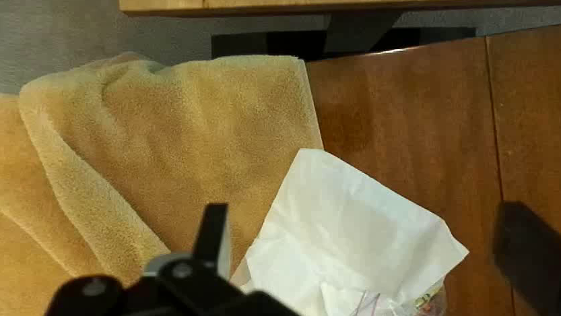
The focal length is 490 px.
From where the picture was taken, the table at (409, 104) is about 20.1 in away.
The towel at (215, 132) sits 20.5 in from the camera.
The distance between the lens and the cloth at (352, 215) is 20.1 in.
